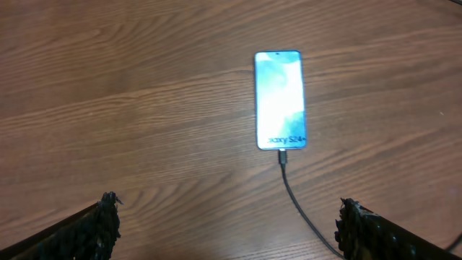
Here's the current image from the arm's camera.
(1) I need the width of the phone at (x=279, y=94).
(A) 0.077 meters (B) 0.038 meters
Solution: (A) 0.077 meters
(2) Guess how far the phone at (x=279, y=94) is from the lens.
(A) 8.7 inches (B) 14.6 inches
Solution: (B) 14.6 inches
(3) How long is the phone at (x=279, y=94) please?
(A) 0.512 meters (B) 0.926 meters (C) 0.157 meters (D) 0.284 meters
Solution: (C) 0.157 meters
